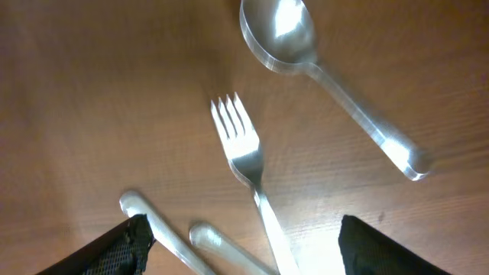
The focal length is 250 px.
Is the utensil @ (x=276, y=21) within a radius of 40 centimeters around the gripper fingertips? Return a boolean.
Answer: true
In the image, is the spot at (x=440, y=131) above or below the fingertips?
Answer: In the image, the spot at (x=440, y=131) is above the fingertips.
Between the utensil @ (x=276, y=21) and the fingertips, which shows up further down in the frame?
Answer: In the frame, the fingertips appear further down.
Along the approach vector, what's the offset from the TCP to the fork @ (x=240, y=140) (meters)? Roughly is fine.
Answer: Counting only the direction the gripper points, the fork @ (x=240, y=140) is ahead of the jaw tips by 0.10 meters.
